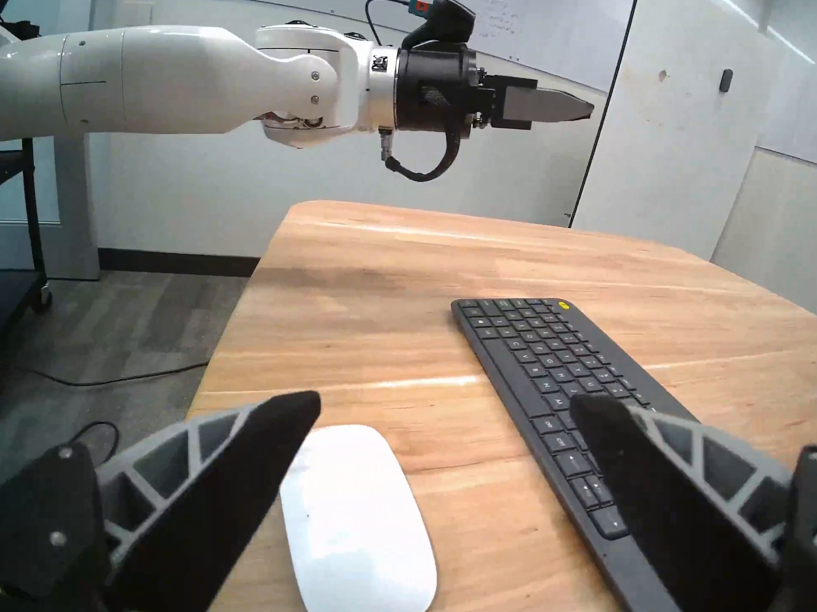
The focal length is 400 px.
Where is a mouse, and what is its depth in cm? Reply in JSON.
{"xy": [357, 532], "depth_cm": 16.1}
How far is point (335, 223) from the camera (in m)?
0.583
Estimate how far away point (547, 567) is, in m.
0.176
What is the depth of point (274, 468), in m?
0.088
